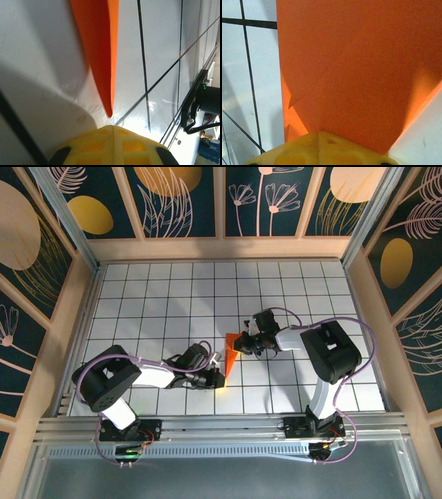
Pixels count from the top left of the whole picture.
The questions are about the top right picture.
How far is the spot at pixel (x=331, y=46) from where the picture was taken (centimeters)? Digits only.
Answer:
7.3
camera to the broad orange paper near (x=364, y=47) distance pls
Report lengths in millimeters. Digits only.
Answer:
64
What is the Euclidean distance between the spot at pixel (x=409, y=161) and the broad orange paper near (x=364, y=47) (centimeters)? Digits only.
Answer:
3.9
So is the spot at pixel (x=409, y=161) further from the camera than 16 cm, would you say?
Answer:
No.
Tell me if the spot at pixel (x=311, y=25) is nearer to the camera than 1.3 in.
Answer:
No.
